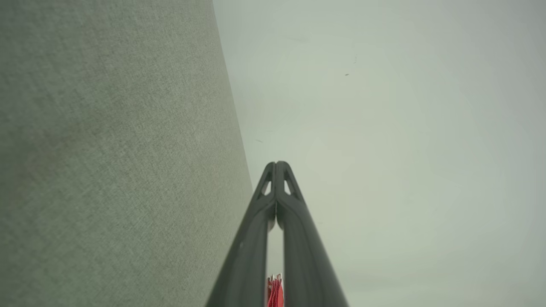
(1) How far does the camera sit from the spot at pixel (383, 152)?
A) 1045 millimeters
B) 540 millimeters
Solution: B
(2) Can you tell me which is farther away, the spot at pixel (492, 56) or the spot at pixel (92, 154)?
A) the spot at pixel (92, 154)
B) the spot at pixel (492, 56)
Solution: B
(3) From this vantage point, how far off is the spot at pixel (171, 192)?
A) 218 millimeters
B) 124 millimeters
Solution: A
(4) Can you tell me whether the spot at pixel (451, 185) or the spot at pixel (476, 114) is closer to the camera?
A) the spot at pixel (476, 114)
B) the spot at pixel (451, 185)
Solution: A
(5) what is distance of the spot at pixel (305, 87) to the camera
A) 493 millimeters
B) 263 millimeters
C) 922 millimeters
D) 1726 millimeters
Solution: A
